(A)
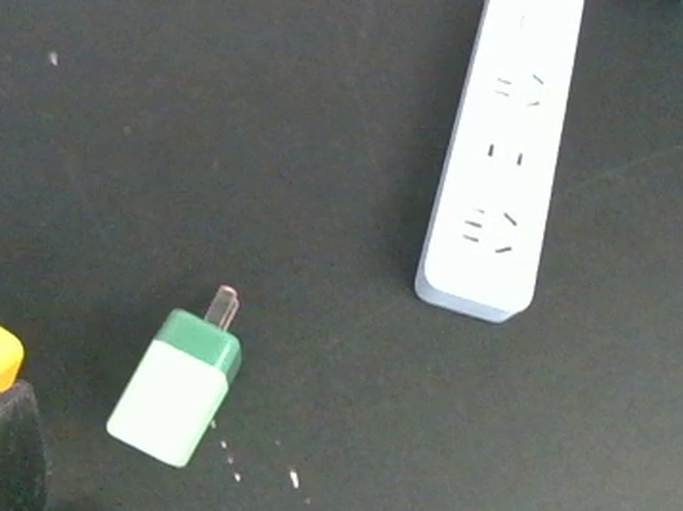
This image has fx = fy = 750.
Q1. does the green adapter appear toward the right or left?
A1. left

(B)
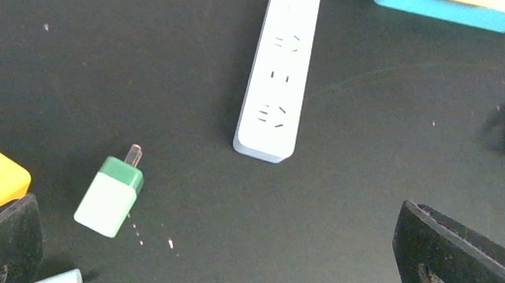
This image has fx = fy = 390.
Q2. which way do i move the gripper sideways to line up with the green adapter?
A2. left

